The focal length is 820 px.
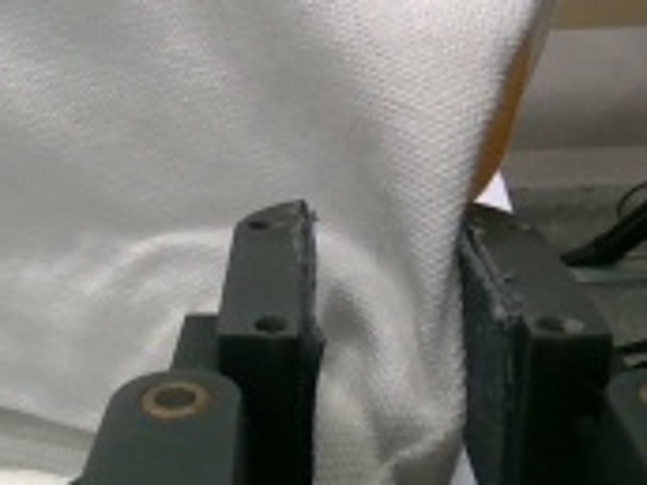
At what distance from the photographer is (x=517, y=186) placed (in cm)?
175.3

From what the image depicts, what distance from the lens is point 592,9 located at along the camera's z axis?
1.575 metres

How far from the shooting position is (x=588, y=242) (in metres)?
1.503

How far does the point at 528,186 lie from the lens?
1.751 metres

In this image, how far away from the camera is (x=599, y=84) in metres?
2.166

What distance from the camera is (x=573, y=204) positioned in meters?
1.669

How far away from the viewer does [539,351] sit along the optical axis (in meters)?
0.080

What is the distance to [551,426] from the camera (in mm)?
82
